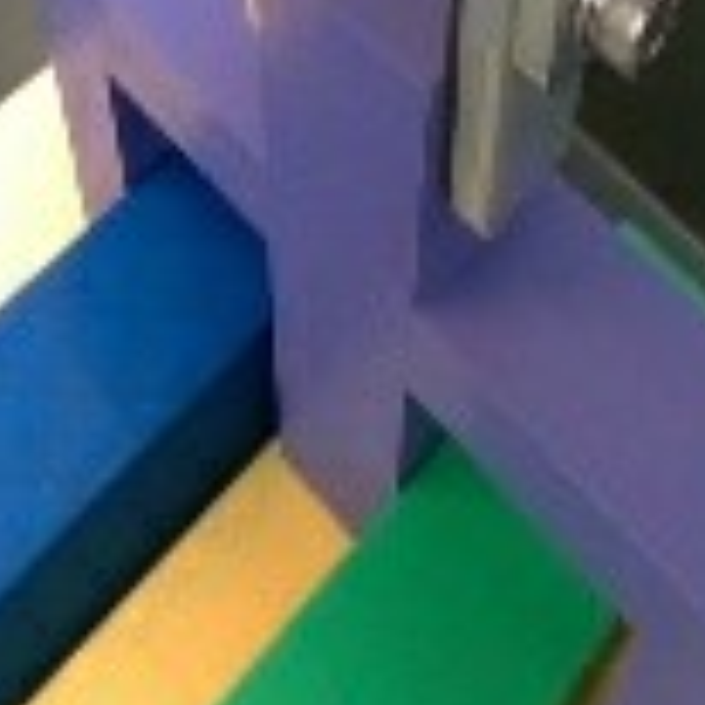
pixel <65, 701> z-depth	19.2 centimeters
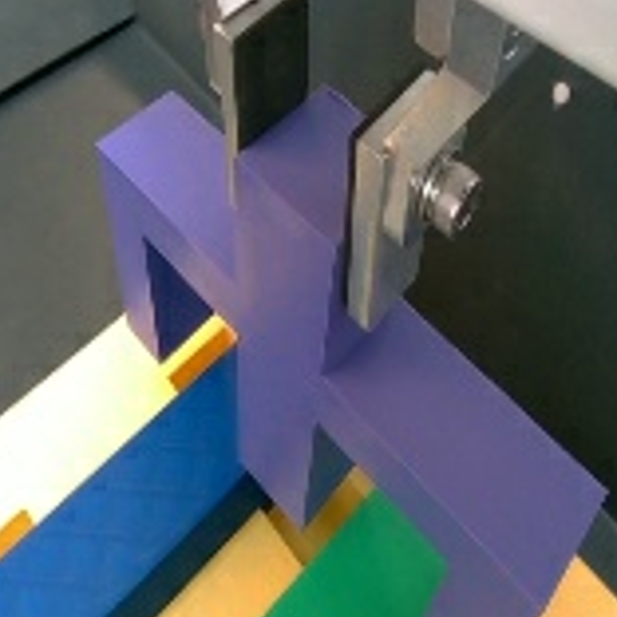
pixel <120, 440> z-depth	25.1 centimeters
